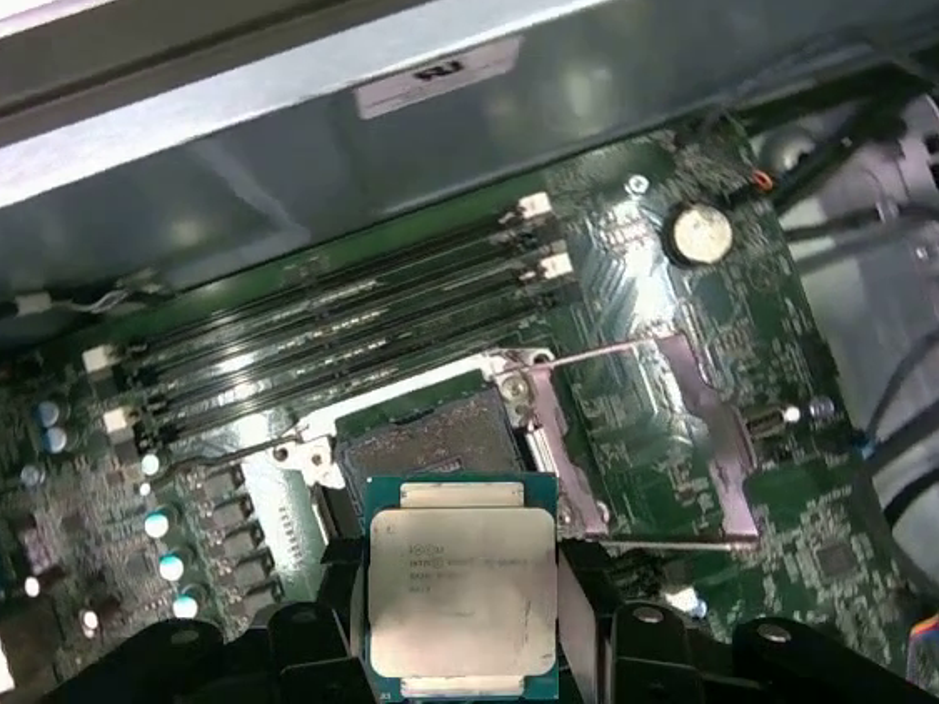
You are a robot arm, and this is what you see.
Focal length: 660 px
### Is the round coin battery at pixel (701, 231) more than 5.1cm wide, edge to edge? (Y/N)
N.

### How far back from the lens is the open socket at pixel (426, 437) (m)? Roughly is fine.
Approx. 0.22m.

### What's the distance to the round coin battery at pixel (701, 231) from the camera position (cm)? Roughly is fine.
Approx. 22cm.

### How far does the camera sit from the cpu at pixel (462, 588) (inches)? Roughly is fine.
Approx. 6in.

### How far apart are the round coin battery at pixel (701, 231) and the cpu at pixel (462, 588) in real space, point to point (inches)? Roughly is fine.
Approx. 6in.

